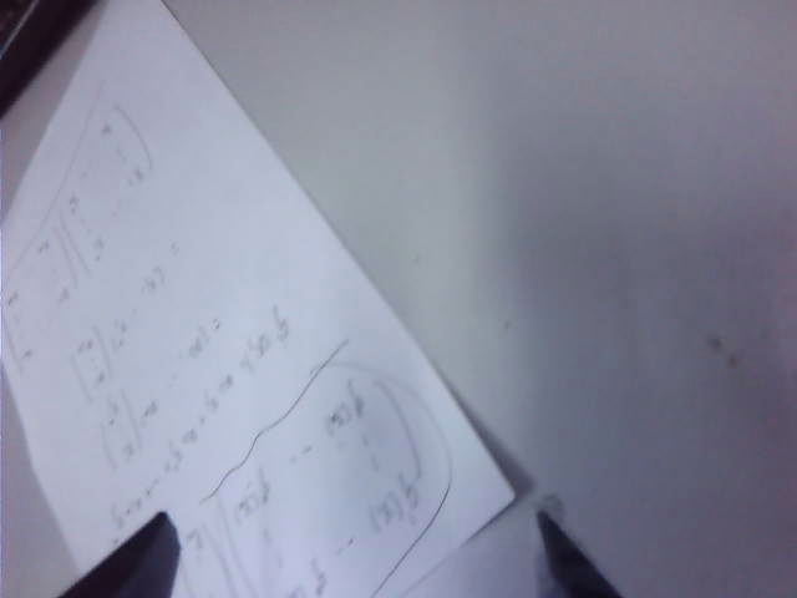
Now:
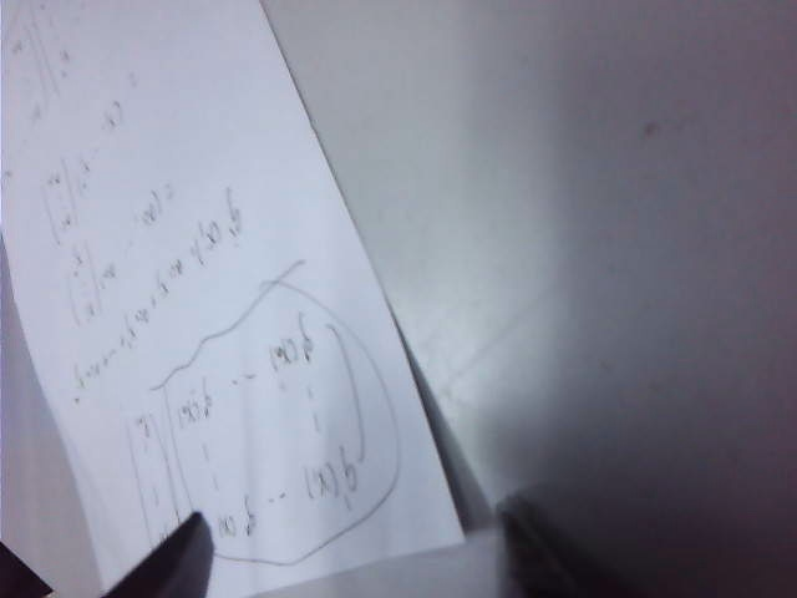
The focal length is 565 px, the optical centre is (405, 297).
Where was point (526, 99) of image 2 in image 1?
[362, 239]
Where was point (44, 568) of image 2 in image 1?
out of view
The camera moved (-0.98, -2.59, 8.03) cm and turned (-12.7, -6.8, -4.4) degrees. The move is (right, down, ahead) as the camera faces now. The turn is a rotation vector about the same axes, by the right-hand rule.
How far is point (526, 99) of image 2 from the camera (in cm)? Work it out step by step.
Match in image 1: (362, 239)
Lens distortion: small
Without the rotation = (362, 239) rotated by (12.7, 6.8, 4.4) degrees = (439, 107)
Parallax in x = 439 - 526 = -87 px
Pixels from centre = 439 - 405 = 34 px
Depth = (focal length × move right - pixels from centre × move ahead) / parallax = (565 × (-0.98) - 34 × 8.03) / (-87) = (-553.7 - 273.02) / (-87) = -826.72 / (-87) = 9.5 cm
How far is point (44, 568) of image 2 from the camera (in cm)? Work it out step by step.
Match in image 1: out of view, so can't triangulate
Depth by eye ≈ 29.6 cm
